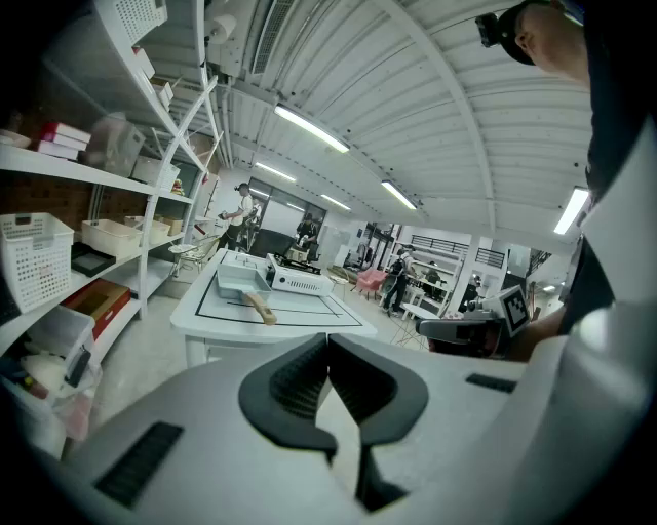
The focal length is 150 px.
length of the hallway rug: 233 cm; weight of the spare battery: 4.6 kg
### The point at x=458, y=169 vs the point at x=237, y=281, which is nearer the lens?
The nearer one is the point at x=237, y=281.

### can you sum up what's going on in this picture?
it's a fisheye view past a gripper's dark jaws into a bright workshop-like room with a white table, storage shelves on the left and a few people around.

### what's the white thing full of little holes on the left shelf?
it's a plastic basket.

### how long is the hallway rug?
the hallway rug is 233 cm long.

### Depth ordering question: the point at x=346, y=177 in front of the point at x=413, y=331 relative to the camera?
nope

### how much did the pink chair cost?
can't tell from the photo.

